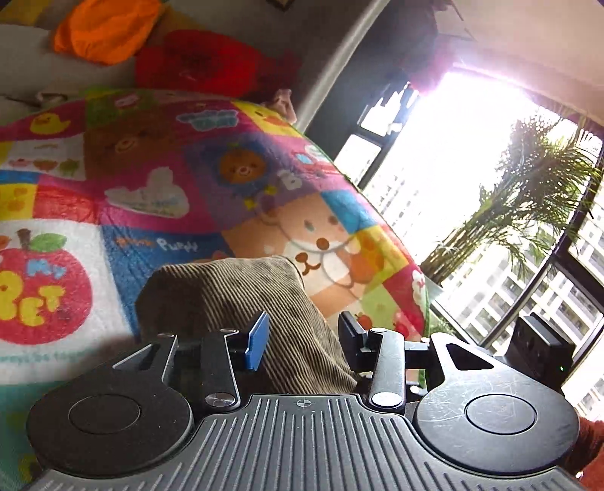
Question: how far apart pixel column 433, row 139 and pixel column 130, row 240
Options: 60.4 cm | 267.8 cm | 163.1 cm | 99.3 cm
Answer: 267.8 cm

Question: Find the distance between pixel column 433, row 139 and the camera.
Options: 457.4 cm | 59.3 cm | 117.2 cm | 231.5 cm
Answer: 231.5 cm

Question: Work out which of pixel column 413, row 173 and pixel column 229, row 390 is closer to the camera.
Options: pixel column 413, row 173 | pixel column 229, row 390
Answer: pixel column 229, row 390

Question: Checking: how far is pixel column 271, row 8 from pixel column 526, row 234?
Options: 47.4 cm | 202.4 cm | 23.0 cm | 98.0 cm
Answer: 202.4 cm

Question: Nearer to camera: pixel column 348, row 241, or pixel column 130, row 240?
Options: pixel column 348, row 241 | pixel column 130, row 240
Answer: pixel column 130, row 240

Question: At what distance from the camera does pixel column 526, row 234 appear?
Options: 81.3 cm | 149.7 cm | 44.2 cm | 24.0 cm
Answer: 149.7 cm

Question: Give me the range from the camera to pixel column 271, row 8.
Options: 92.6 cm | 54.4 cm
Answer: 92.6 cm

